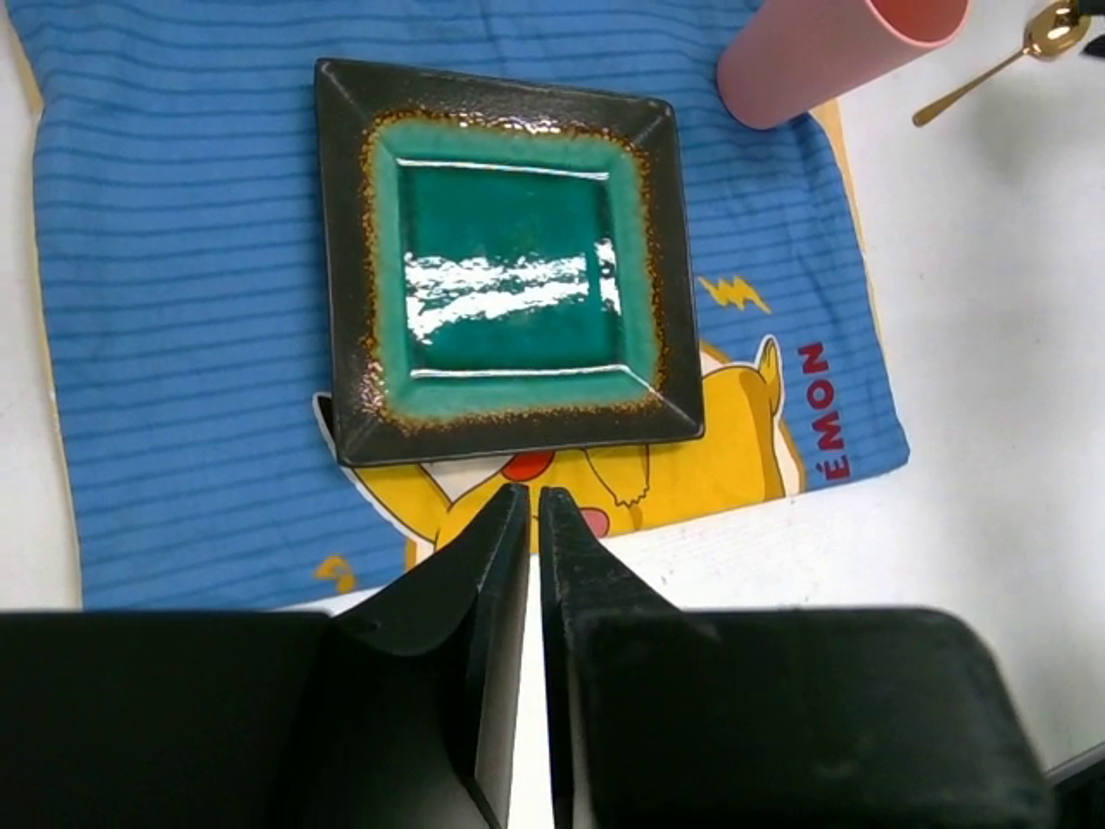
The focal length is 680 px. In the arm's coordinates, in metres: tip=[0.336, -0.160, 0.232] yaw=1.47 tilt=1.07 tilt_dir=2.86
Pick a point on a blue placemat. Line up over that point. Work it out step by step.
Blue placemat: pixel (178, 225)
Going straight down, the gripper lands at: (412, 515)
Offset right in the image: about -0.117 m
Offset up in the image: about 0.138 m
Image right, in the arm's axes = (cos(yaw), sin(yaw)) = (cos(1.47), sin(1.47)) = (0.101, 0.995)
Image up, in the arm's axes = (-sin(yaw), cos(yaw)) = (-0.995, 0.101)
Move = offset right * image right + offset up * image up = -0.117 * (0.101, 0.995) + 0.138 * (-0.995, 0.101) = (-0.149, -0.102) m
Goal = tip + move = (0.336, -0.160) + (-0.149, -0.102) = (0.187, -0.262) m
Distance to move = sqrt((-0.149)^2 + (-0.102)^2) = 0.181 m
Lined up before moving (within 0.02 m)? 0.181 >= 0.02, so no
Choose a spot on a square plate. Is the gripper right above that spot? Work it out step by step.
Square plate: pixel (511, 301)
Going straight down, the gripper lands at: (412, 515)
Offset right in the image: about 0.051 m
Offset up in the image: about 0.117 m
Image right, in the arm's axes = (cos(yaw), sin(yaw)) = (cos(1.47), sin(1.47)) = (0.101, 0.995)
Image up, in the arm's axes = (-sin(yaw), cos(yaw)) = (-0.995, 0.101)
Move = offset right * image right + offset up * image up = 0.051 * (0.101, 0.995) + 0.117 * (-0.995, 0.101) = (-0.111, 0.063) m
Goal = tip + move = (0.336, -0.160) + (-0.111, 0.063) = (0.225, -0.097) m
Distance to move = sqrt((-0.111)^2 + 0.063^2) = 0.128 m
Lined up (within 0.02 m)? 0.128 >= 0.02, so no
